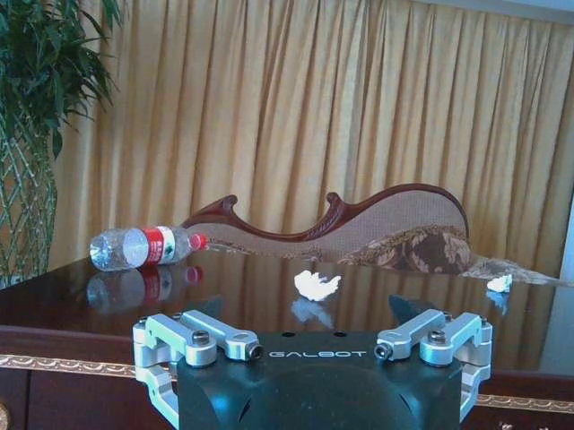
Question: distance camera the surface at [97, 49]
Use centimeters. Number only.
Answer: 229.1

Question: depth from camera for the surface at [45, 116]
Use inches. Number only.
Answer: 66.7

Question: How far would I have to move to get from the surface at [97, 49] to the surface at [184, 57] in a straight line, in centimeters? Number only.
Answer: 55.9

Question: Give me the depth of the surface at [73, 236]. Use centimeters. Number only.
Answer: 237.8

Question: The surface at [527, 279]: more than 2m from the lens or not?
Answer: no

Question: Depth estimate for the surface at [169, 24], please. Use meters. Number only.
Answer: 2.318

